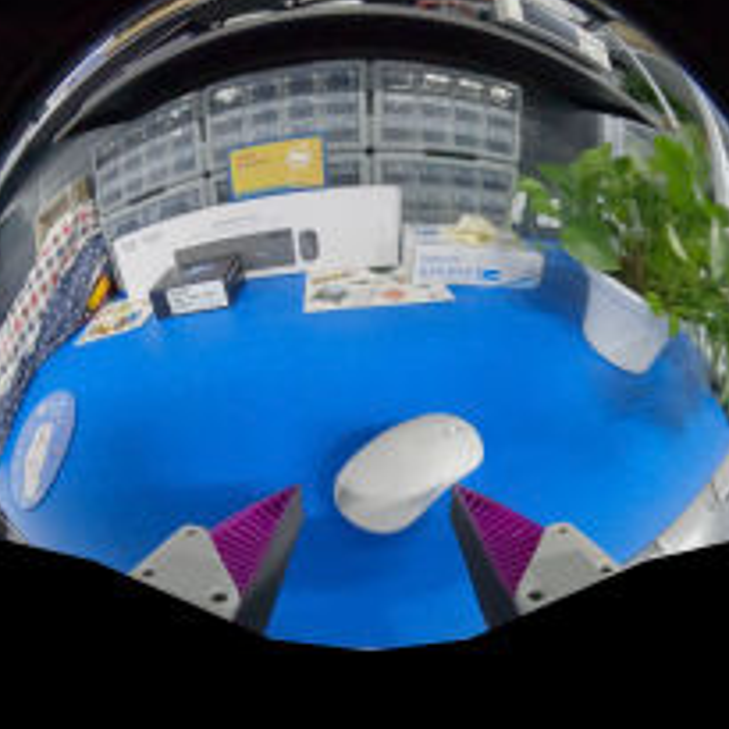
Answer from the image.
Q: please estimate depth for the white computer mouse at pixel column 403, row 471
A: That's 190 mm.
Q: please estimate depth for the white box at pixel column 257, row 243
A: That's 455 mm.
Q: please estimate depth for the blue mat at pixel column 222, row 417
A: That's 270 mm.
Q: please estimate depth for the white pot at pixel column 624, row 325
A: That's 268 mm.
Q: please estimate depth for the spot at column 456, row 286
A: That's 450 mm.
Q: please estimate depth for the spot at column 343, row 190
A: That's 416 mm.
